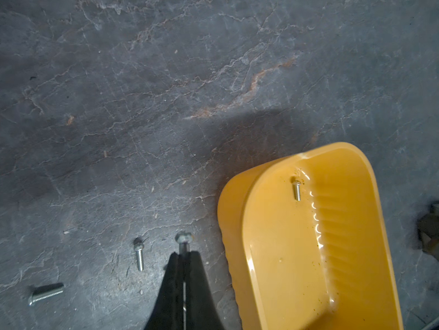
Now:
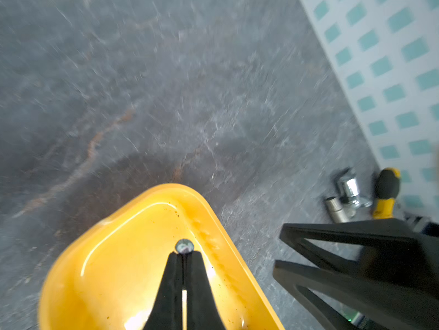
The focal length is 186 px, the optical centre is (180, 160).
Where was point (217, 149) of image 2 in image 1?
[348, 130]
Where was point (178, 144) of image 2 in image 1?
[321, 111]
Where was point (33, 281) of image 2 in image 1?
[188, 185]
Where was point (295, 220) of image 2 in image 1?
[391, 227]
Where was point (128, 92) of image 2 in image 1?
[293, 40]
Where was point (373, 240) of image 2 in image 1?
moved
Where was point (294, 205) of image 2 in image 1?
[394, 212]
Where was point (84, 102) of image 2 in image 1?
[258, 34]
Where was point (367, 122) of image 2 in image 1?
out of view
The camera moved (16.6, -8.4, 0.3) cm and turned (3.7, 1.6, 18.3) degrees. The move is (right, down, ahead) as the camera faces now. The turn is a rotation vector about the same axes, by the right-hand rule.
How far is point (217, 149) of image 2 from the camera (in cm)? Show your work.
In image 1: (348, 130)
Lens distortion: small
Without the rotation = (348, 130) rotated by (-3.7, -1.6, -18.3) degrees = (321, 94)
Disparity in x = 321 - 217 = 104 px
Pixels from centre = 321 - 180 = 141 px
Depth = (focal length * move right - pixels from centre * move ahead) / disparity = (186 * 16.6 - 141 * 0.3) / 104 = (3087.6 - 42.3) / 104 = 3045.3 / 104 = 29.3 cm
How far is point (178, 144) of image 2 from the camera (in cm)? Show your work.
In image 1: (321, 111)
Lens distortion: small
Without the rotation = (321, 111) rotated by (-3.7, -1.6, -18.3) degrees = (291, 85)
Disparity in x = 291 - 178 = 113 px
Pixels from centre = 291 - 180 = 111 px
Depth = (focal length * move right - pixels from centre * move ahead) / disparity = (186 * 16.6 - 111 * 0.3) / 113 = (3087.6 - 33.3) / 113 = 3054.3 / 113 = 27.0 cm
